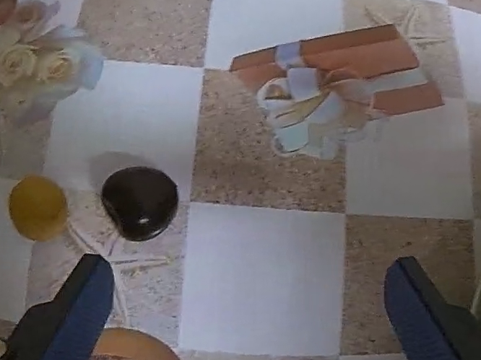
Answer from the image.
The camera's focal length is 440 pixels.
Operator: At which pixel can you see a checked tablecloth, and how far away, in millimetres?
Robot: x=274, y=9, 215mm
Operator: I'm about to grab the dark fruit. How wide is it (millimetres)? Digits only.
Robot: 28
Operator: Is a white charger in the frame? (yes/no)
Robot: no
